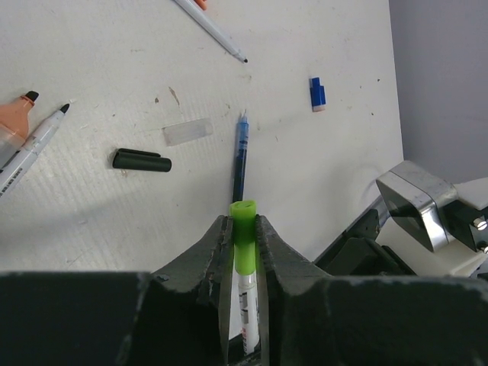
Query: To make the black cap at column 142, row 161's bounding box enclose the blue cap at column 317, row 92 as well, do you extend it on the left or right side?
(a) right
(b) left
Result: a
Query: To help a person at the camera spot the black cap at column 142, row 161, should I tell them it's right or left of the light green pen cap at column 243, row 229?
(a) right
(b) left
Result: b
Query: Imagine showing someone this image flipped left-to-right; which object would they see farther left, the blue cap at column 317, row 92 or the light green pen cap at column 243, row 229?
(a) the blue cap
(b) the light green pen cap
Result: a
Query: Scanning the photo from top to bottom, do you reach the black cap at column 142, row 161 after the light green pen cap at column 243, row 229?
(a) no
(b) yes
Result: a
